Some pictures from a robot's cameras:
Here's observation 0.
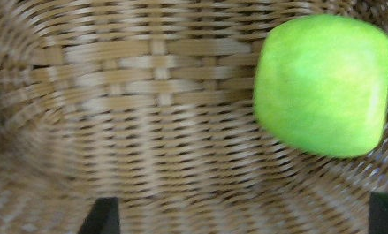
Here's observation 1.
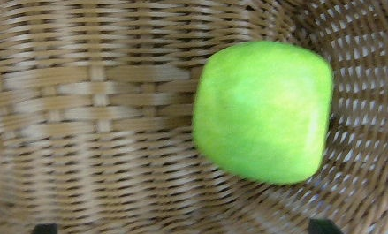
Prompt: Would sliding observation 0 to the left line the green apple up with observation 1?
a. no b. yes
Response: b

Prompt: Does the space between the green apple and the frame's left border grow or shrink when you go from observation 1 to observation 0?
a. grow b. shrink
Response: a

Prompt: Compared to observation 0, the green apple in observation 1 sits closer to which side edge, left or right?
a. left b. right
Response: a

